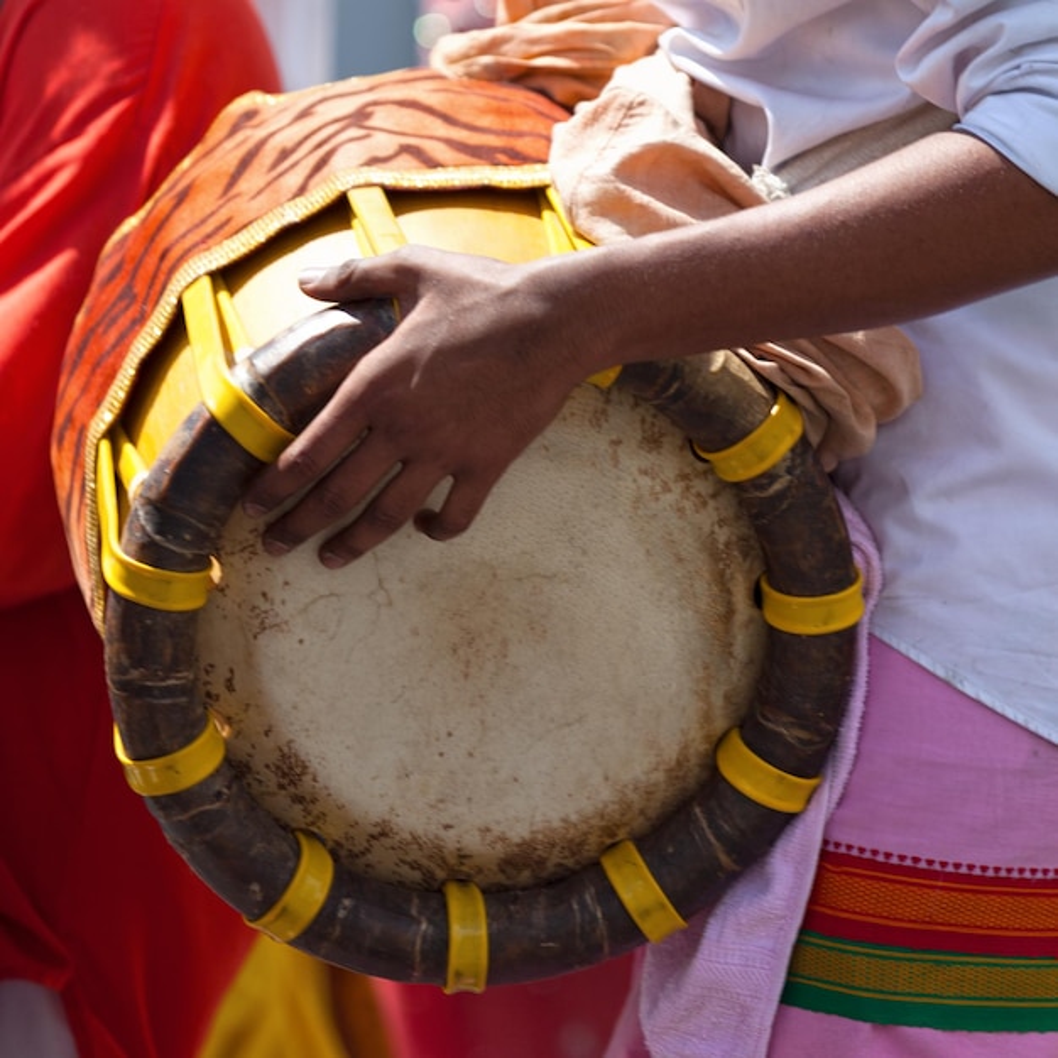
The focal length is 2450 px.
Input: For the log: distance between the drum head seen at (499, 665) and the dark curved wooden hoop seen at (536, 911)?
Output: 12 centimeters
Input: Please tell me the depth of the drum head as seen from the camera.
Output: 114 centimeters
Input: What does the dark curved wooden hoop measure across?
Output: 34 centimeters
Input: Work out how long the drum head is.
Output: 26 centimeters
